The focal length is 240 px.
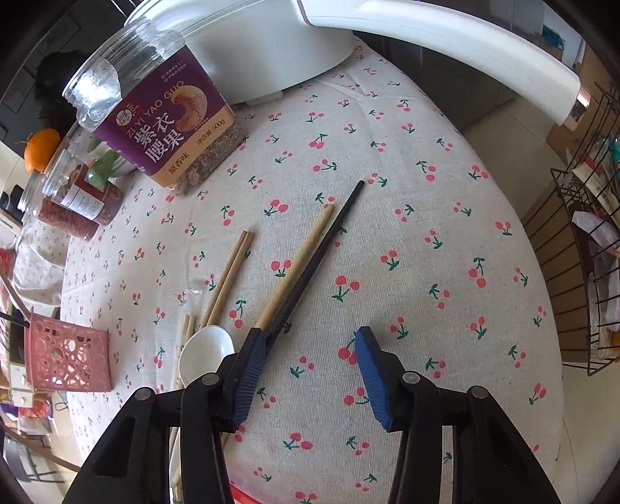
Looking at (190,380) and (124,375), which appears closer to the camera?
(190,380)

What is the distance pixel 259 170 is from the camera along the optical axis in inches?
6.90

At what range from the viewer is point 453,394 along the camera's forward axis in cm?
7.0

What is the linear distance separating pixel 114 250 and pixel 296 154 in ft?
0.752

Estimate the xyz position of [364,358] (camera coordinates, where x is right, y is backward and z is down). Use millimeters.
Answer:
(24, -102, 39)

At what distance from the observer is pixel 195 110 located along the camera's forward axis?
0.444 ft

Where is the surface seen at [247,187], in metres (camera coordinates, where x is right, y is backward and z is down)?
(-0.051, -0.174, -0.067)

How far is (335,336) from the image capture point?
0.128 metres

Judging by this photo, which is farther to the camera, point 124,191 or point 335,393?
point 124,191

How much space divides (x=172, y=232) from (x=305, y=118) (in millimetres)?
154

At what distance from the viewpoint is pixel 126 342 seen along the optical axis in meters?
0.168

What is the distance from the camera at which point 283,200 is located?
0.529 ft

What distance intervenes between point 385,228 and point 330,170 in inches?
2.32

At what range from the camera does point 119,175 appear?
22.2 cm

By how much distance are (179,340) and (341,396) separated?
0.121m

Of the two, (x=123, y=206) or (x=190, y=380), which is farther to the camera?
(x=123, y=206)

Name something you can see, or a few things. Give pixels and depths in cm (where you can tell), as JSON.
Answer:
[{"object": "long handle", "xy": [446, 43]}, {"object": "white spoon", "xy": [205, 355], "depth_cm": 13.1}, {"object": "purple-labelled nut jar", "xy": [163, 116], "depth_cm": 12.0}, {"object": "black chopstick", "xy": [319, 254], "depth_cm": 14.0}, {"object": "wooden chopstick", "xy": [298, 268], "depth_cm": 14.3}, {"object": "wire rack", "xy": [589, 271]}]

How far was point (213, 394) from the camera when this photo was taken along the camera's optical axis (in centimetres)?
7.1
